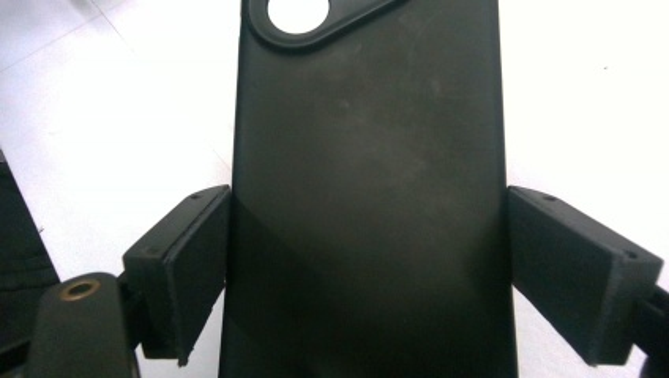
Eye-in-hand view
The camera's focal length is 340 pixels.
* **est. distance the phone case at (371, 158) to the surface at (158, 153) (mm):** 182
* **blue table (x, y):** Not found
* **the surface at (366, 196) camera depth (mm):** 80
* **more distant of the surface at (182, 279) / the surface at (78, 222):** surface at (78, 222)
